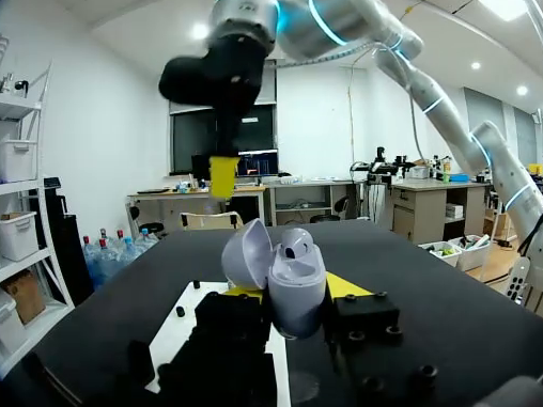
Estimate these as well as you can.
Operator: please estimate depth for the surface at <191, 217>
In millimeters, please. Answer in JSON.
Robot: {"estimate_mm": 1508}
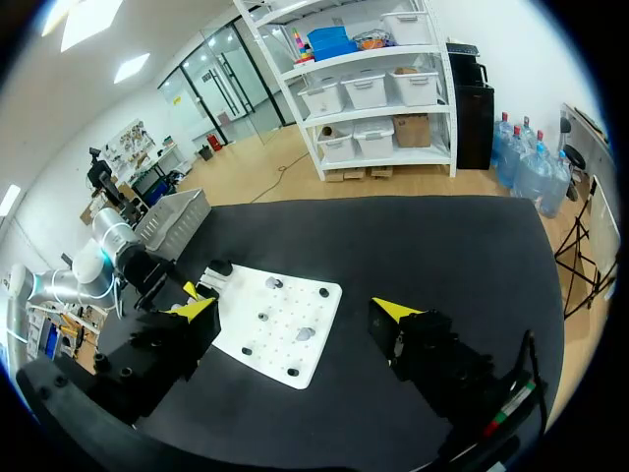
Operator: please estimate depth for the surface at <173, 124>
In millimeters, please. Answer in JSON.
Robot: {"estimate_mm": 3547}
